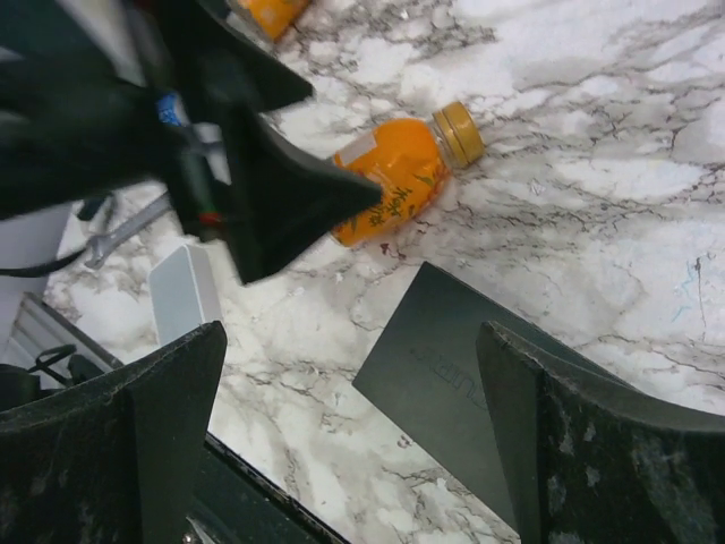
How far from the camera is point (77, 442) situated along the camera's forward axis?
0.075 meters

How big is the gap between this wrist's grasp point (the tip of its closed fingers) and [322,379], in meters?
0.213

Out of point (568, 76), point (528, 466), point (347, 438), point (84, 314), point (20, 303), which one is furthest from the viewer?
point (20, 303)

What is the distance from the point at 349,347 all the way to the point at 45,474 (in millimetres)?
277

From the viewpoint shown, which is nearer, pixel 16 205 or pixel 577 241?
pixel 16 205

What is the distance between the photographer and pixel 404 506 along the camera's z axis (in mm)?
299

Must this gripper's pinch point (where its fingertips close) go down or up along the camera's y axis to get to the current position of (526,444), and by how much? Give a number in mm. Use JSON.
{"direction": "down", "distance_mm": 20}

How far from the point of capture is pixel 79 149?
0.160 metres

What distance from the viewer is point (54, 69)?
0.155 metres

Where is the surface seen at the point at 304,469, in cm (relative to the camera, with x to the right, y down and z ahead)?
(-4.8, 15.2, 34.6)

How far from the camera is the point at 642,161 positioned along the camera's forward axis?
0.839 ft

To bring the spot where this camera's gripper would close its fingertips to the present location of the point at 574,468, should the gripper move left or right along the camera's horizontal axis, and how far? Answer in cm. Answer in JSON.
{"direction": "right", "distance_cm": 4.3}

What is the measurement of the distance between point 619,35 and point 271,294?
316 millimetres

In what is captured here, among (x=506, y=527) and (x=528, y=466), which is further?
(x=506, y=527)

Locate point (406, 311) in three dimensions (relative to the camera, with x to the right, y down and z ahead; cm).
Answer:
(2.6, 2.4, 29.3)

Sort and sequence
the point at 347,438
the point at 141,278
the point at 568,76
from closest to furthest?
the point at 568,76 < the point at 347,438 < the point at 141,278

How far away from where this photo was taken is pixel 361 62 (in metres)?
0.380

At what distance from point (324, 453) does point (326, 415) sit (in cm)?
2.9

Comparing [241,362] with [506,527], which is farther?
[241,362]

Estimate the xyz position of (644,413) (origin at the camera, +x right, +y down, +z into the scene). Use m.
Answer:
(0.045, 0.022, 0.071)

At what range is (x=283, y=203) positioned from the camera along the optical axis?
0.618 ft

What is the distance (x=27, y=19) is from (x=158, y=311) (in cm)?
27.3

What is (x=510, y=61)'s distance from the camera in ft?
1.013

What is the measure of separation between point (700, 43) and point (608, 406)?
0.275 m

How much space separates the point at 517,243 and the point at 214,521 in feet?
1.132

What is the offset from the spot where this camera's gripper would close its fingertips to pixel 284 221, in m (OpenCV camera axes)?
(-0.030, -0.043, 0.048)

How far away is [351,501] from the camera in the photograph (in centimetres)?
32.0
